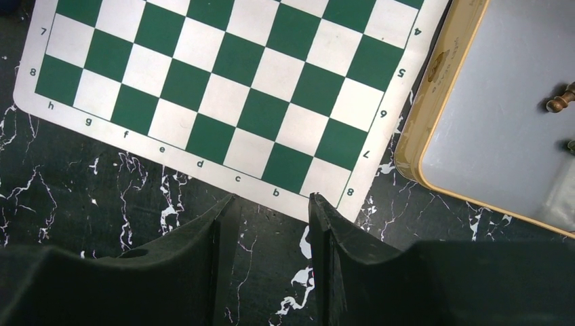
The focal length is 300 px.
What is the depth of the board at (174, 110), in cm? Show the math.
True span ≈ 34.4 cm
Edges: (23, 110), (400, 110)
Span in pixels = 400 − 23 = 377 px
Distance from the camera = focal length × true span ÷ span in pixels = 300 × 34.4 ÷ 377 = 27.4 cm
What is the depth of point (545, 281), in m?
0.032
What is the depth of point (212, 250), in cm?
9.7
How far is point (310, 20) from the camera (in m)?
0.248
